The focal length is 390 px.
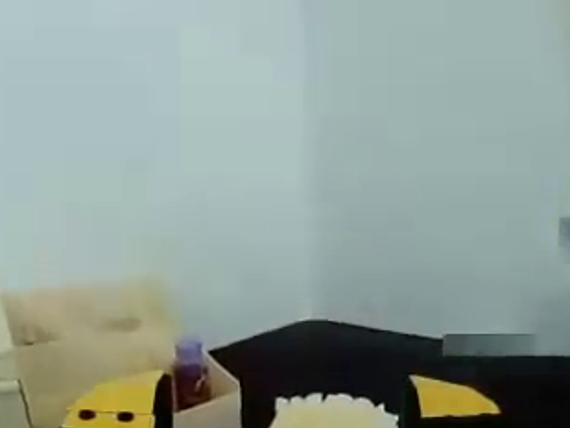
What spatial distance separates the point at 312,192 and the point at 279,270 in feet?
0.561

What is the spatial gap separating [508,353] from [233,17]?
2.472ft

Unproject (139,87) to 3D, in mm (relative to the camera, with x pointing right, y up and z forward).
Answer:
(-219, 190, 540)

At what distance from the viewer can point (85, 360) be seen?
38.1 cm

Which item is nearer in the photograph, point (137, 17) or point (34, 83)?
point (34, 83)

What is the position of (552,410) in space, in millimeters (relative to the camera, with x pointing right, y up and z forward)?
(308, -227, 330)

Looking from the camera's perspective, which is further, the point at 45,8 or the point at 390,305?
the point at 390,305

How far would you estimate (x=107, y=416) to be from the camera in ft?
0.263

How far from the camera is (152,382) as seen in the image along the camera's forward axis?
100mm

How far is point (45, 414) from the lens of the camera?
0.965 feet

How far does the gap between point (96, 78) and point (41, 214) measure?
0.208 m

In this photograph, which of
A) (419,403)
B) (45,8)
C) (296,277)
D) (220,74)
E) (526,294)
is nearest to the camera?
(419,403)

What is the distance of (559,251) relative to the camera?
1.539ft

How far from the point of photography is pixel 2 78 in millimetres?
388

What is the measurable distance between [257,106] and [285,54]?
0.472 feet

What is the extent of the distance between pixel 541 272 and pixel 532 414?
9.18 inches

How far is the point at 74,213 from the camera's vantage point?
471mm

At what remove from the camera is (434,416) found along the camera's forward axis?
0.078m

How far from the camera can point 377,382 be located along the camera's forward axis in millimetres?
485

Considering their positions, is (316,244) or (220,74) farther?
(316,244)

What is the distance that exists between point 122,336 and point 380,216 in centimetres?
47.3

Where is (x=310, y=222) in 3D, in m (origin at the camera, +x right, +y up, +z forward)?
(0.052, -0.017, 0.797)

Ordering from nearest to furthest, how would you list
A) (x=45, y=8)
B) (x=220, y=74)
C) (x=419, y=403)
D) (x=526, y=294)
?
1. (x=419, y=403)
2. (x=45, y=8)
3. (x=526, y=294)
4. (x=220, y=74)
